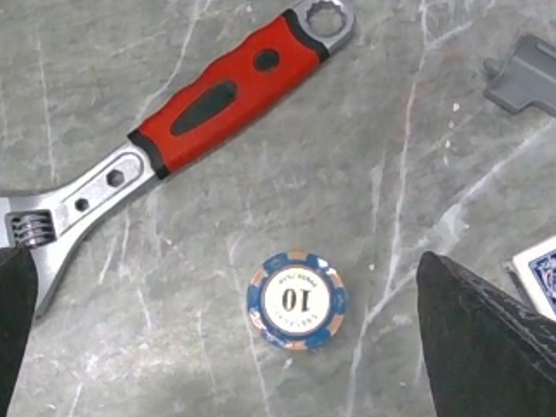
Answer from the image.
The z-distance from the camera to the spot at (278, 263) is 30.8 cm.
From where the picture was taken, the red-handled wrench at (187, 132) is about 37.2 cm away.
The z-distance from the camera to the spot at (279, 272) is 30.7 cm.
